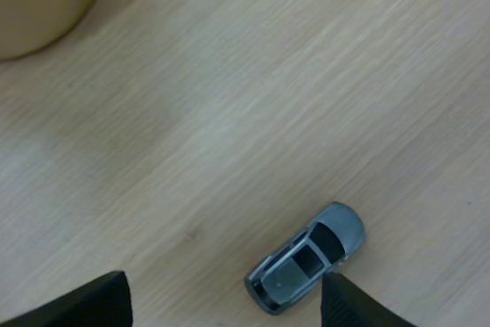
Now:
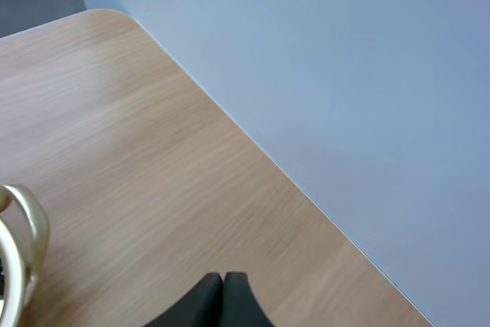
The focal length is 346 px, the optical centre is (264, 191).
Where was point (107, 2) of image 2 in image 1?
out of view
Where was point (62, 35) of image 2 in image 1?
out of view
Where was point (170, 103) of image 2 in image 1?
out of view
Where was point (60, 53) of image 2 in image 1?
out of view
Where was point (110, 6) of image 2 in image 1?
out of view
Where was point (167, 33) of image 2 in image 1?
out of view
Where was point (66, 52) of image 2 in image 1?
out of view
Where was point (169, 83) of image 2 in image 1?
out of view
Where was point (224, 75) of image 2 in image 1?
out of view
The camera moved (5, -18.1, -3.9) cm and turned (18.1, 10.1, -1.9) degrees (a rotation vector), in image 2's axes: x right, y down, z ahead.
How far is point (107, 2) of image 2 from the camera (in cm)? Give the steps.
Match in image 1: out of view, so can't triangulate
Depth by eye ≈ 46.1 cm
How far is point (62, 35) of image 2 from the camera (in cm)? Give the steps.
Match in image 1: out of view, so can't triangulate
Depth by eye ≈ 39.9 cm
